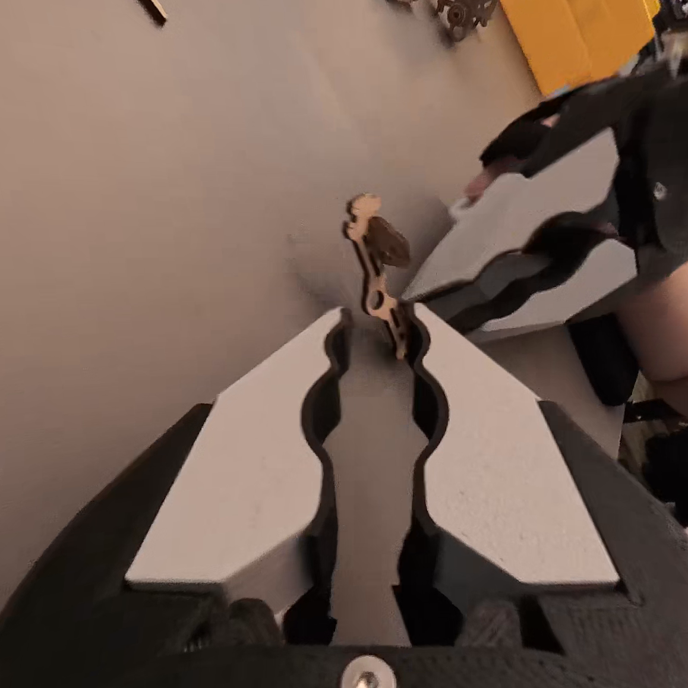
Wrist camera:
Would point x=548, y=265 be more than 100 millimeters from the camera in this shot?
yes
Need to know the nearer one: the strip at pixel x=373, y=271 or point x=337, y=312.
point x=337, y=312
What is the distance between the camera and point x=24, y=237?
125 millimeters
